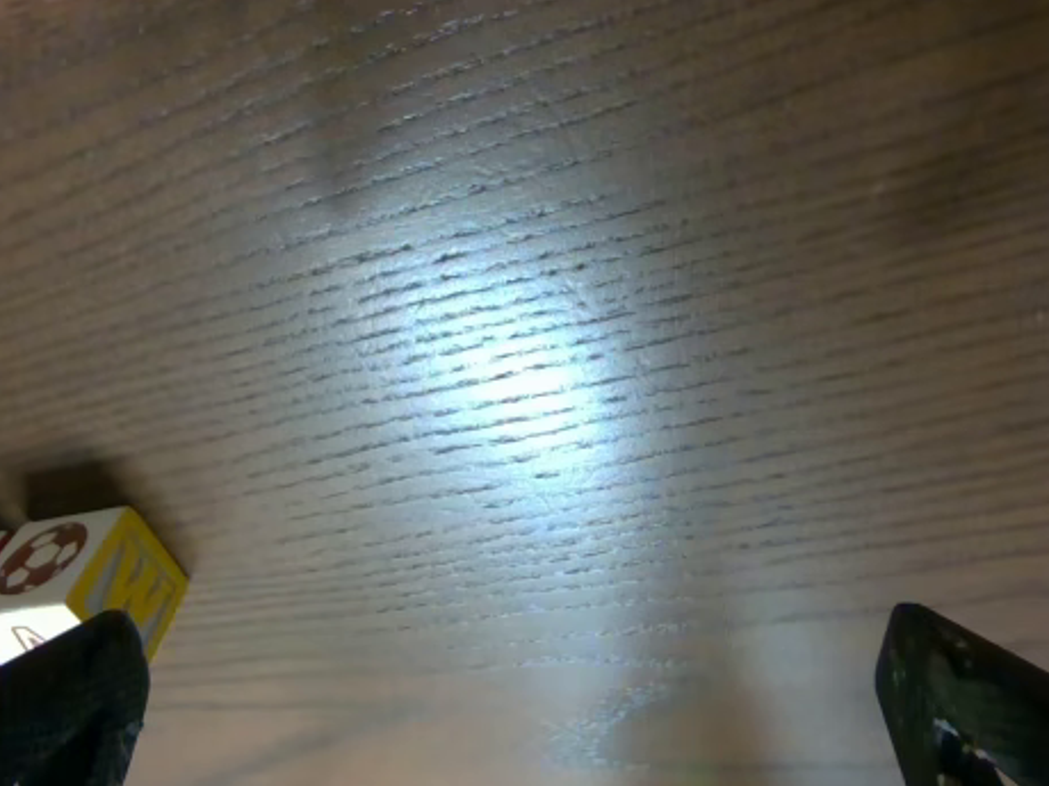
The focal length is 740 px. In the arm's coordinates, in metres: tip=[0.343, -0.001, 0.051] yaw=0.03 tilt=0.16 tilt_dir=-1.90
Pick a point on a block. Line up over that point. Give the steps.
Block: at (80, 563)
Going straight down, the gripper lands at: (517, 401)
Error right in the picture ~ -0.094 m
Error up in the picture ~ -0.037 m
Picture right, in the arm's axes = (cos(yaw), sin(yaw)) = (cos(0.03), sin(0.03)) = (1.000, 0.030)
Picture up, in the arm's axes = (-sin(yaw), cos(yaw)) = (-0.030, 1.000)
Move = error right * picture right + error up * picture up = -0.094 * (1.000, 0.030) + (-0.037) * (-0.030, 1.000) = (-0.093, -0.040) m
Target = tip + move = (0.343, -0.001) + (-0.093, -0.040) = (0.250, -0.041) m
Distance to move = sqrt((-0.093)**2 + (-0.040)**2) = 0.101 m
Already lined up (within 0.02 m)? 0.101 >= 0.02, so no
